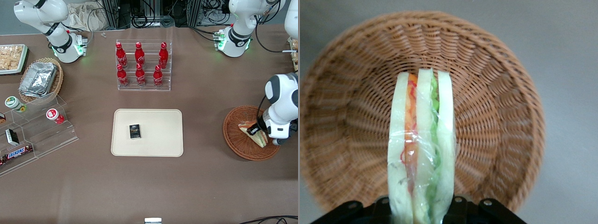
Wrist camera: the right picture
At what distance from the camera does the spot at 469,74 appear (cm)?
23.7 centimetres or so.
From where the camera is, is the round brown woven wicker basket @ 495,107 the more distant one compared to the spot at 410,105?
yep
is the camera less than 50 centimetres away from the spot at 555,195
yep
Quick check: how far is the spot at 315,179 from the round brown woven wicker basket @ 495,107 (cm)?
Looks like 24.5 centimetres.
